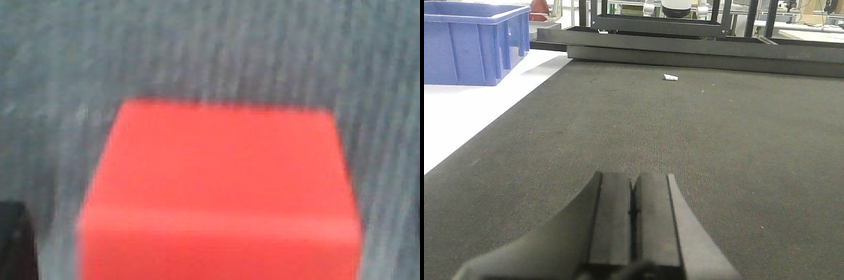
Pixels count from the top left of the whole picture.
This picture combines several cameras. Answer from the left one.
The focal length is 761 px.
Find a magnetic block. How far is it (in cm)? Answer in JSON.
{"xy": [217, 269], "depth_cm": 9.0}
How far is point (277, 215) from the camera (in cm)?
9.0
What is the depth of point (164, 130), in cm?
10.7
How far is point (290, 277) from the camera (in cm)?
9.0
